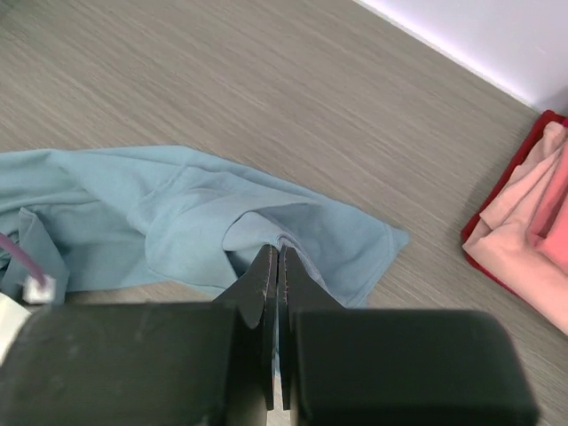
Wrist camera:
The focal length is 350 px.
Tell me the distance from the viewpoint to the point at (102, 311). In cm, please. Roughly is fine. Don't use digits. -> Three centimetres
How far from the camera would you say the point at (465, 271) is (cm)? Roughly is fine. Don't use digits. -> Forty centimetres
Let me know the depth of the point at (82, 198). In cm, please. Roughly is fine. Don't use digits. -> Forty centimetres
Which is nearer to us in this shot, the point at (123, 211) or the point at (212, 24)? -> The point at (123, 211)
Please tell me the depth of the point at (246, 93) as seen from the camera. In cm, please. Roughly is fine. Don't use digits. -> Forty-five centimetres
How far does the camera sit from the point at (436, 125) (cm)? Roughly is fine. Don't use digits. -> Forty-four centimetres
